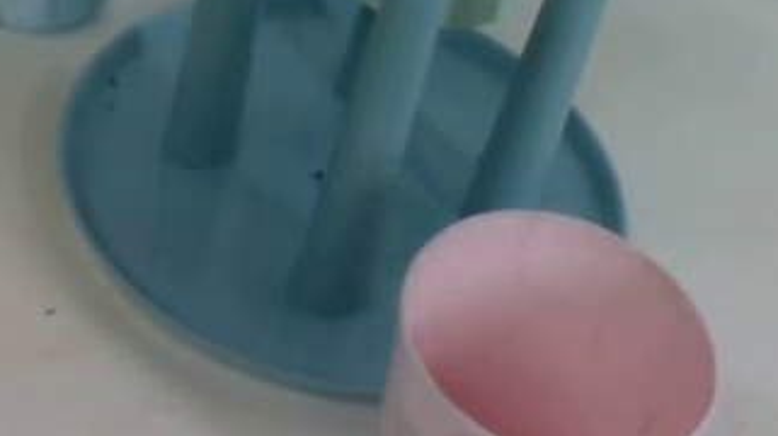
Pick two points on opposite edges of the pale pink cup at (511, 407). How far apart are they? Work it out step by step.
Real span ≈ 7.2 cm
Edge pixels: (388, 391), (700, 434)
Apparent span = sqrt((700 - 388)^2 + (434 - 391)^2) = 315 px
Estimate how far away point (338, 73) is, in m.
0.535
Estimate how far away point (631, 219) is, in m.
0.516
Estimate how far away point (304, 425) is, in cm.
41.3
